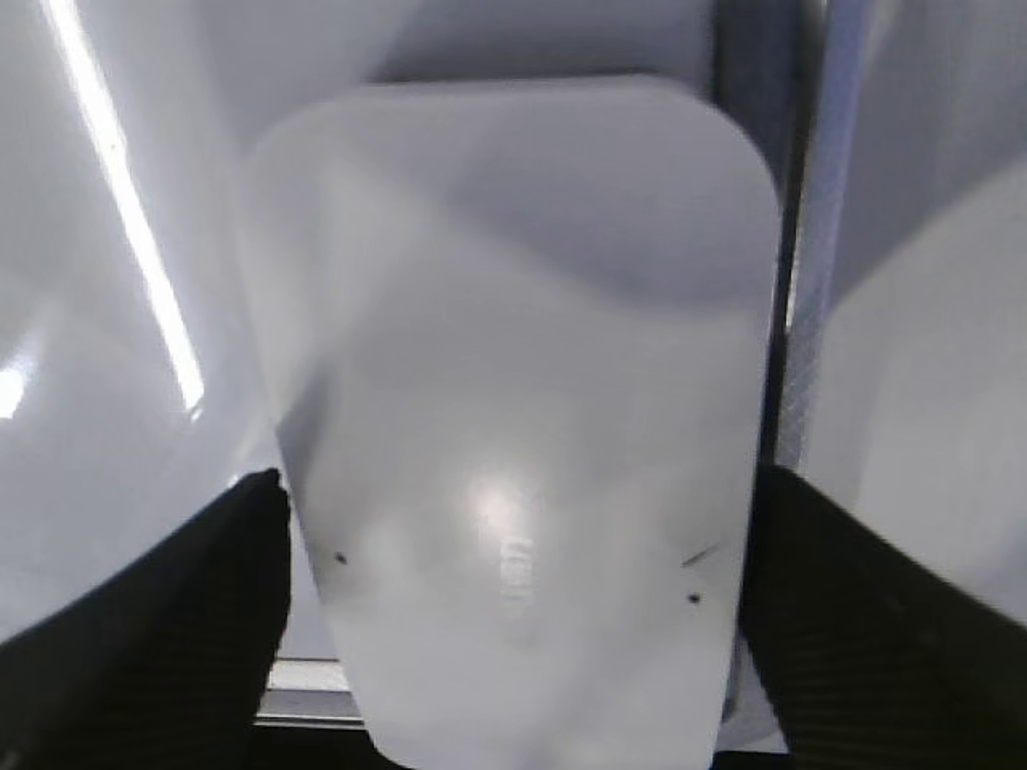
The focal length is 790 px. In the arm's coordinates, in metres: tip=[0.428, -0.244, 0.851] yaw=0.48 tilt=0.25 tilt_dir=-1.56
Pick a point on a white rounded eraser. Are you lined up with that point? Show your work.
White rounded eraser: at (514, 323)
Spot straight below the gripper: (509, 521)
Error right in the picture: about 0.000 m
Error up in the picture: about 0.036 m
Picture right, in the arm's axes = (cos(yaw), sin(yaw)) = (cos(0.48), sin(0.48)) = (0.887, 0.462)
Picture up, in the arm's axes = (-sin(yaw), cos(yaw)) = (-0.462, 0.887)
Move = error right * picture right + error up * picture up = 0.000 * (0.887, 0.462) + 0.036 * (-0.462, 0.887) = (-0.017, 0.032) m
Goal = tip + move = (0.428, -0.244) + (-0.017, 0.032) = (0.411, -0.212) m
Length of the move = sqrt((-0.017)^2 + 0.032^2) = 0.036 m
Lined up (within 0.02 m)? 0.036 >= 0.02, so no
